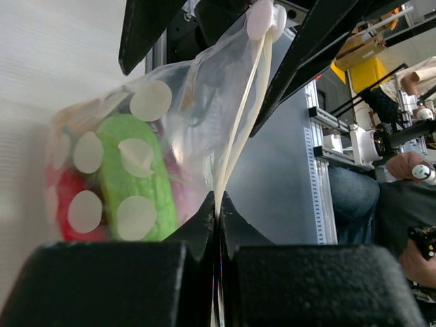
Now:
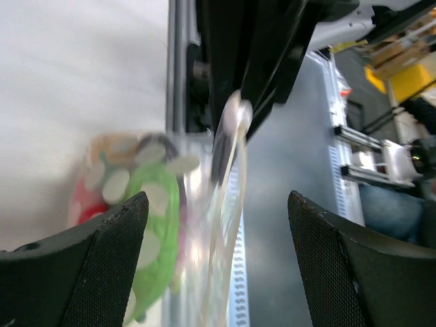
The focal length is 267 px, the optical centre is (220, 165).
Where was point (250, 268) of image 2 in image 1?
hidden
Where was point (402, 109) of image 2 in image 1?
[360, 98]
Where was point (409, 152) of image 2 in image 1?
[373, 136]
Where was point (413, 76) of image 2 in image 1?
[370, 68]
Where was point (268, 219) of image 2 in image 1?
[248, 196]
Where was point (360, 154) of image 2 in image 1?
[331, 136]
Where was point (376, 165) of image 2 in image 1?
[342, 149]
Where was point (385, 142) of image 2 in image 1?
[353, 126]
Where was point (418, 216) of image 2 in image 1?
[377, 197]
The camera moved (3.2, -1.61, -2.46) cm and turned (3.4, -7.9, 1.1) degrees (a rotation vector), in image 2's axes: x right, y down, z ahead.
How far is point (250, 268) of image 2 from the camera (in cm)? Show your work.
Match in image 1: hidden, so can't triangulate
Estimated depth ≈ 46.7 cm
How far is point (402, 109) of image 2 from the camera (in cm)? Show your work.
Match in image 1: (360, 98)
Lens distortion: small
With the camera's turn undone = (360, 98) rotated by (-3.4, 7.9, -1.1) degrees = (407, 106)
Parallax in x = 407 − 402 = 5 px, too small to triangulate
Estimated depth ≈ 239.7 cm
